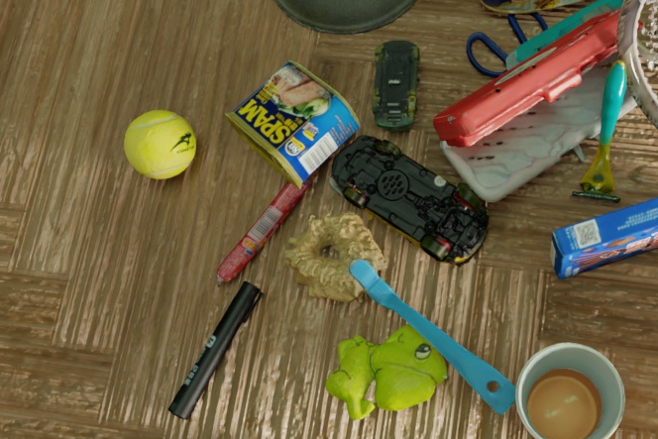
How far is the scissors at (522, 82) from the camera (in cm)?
86.3
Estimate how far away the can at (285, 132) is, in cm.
84.2
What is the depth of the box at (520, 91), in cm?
81.0
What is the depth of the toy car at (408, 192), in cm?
82.4
